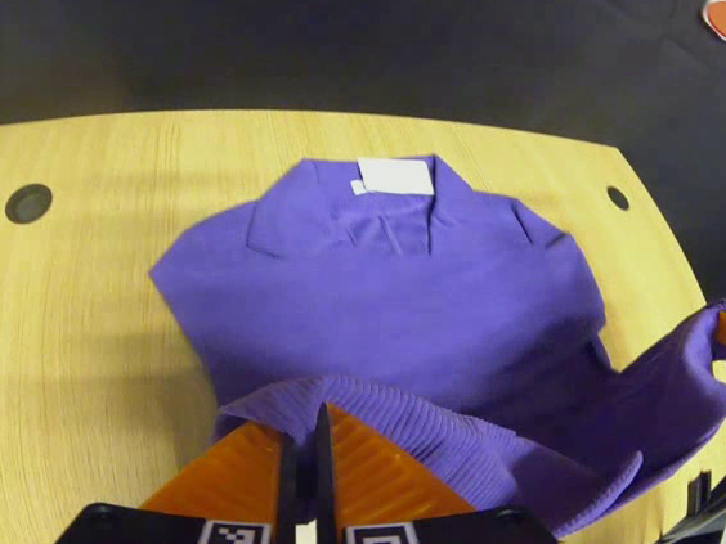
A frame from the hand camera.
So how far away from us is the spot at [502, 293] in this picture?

Roughly 41.8 centimeters from the viewpoint.

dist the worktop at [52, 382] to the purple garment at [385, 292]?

31.1 centimeters

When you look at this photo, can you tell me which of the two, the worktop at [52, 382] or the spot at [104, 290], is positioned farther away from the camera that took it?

I'd go with the spot at [104, 290].

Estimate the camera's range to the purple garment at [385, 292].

Maybe 38.5 centimeters.

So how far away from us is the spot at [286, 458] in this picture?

Depth: 10.8 centimeters.

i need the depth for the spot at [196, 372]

Roughly 30.2 centimeters from the viewpoint.

